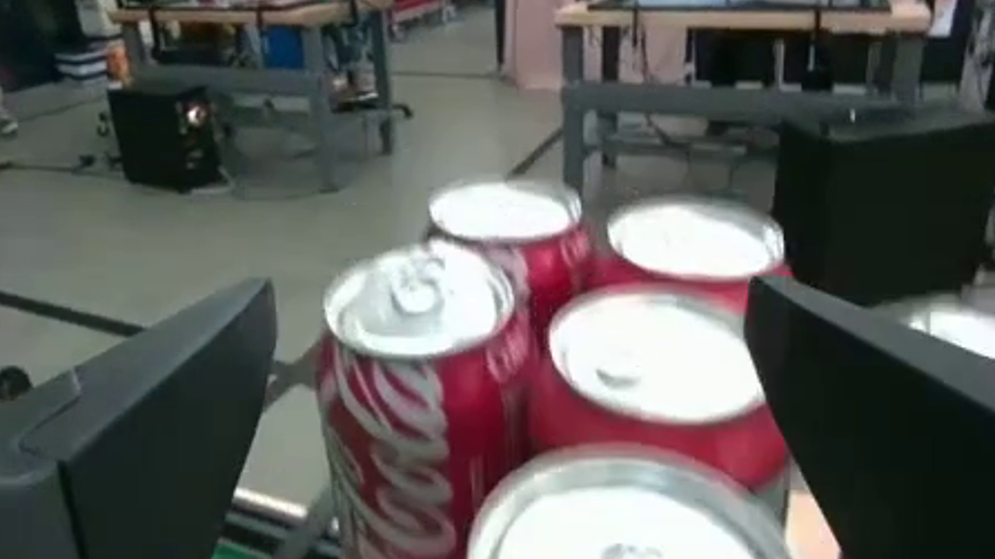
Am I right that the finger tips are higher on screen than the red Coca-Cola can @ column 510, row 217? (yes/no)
No
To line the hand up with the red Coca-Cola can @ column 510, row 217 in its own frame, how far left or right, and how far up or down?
Right: 0.01 m / down: 0.04 m
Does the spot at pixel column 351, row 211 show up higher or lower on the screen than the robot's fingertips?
Higher
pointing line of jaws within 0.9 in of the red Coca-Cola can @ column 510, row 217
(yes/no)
No
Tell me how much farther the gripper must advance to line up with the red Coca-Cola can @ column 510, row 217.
0.14 m
